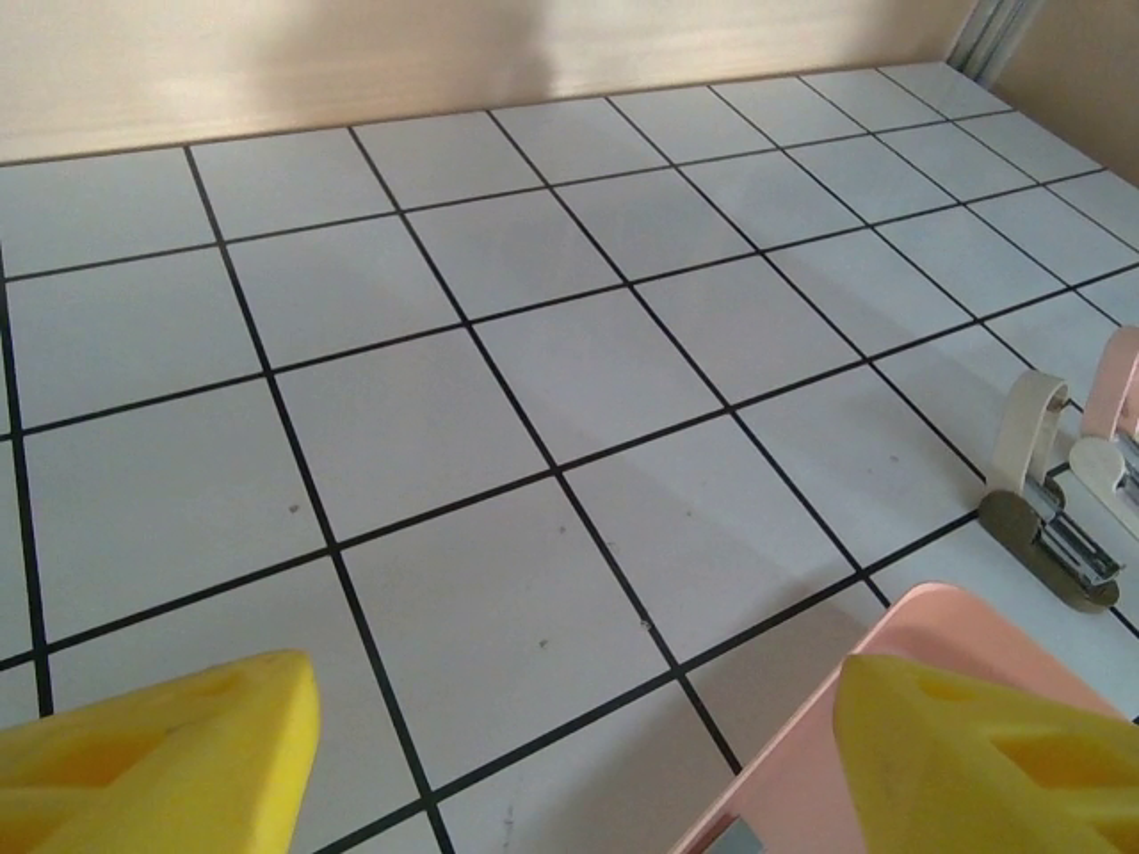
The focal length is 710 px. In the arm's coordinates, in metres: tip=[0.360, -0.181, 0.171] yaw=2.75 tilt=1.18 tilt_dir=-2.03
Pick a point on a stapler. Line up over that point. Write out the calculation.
Stapler: pixel (1054, 527)
Where the gripper would land: below the image
Gap right in the image ≈ 0.239 m
Gap up in the image ≈ 0.137 m
Image right, in the arm's axes = (cos(yaw), sin(yaw)) = (cos(2.75), sin(2.75)) = (-0.924, 0.382)
Image up, in the arm's axes = (-sin(yaw), cos(yaw)) = (-0.382, -0.924)
Move = gap right × image right + gap up × image up = 0.239 × (-0.924, 0.382) + 0.137 × (-0.382, -0.924) = (-0.273, -0.035) m
Goal = tip + move = (0.360, -0.181) + (-0.273, -0.035) = (0.087, -0.216) m
Length of the move = √((-0.273)² + (-0.035)²) = 0.275 m
Lined up to begin with (within 0.02 m)? 0.275 ≥ 0.02, so no
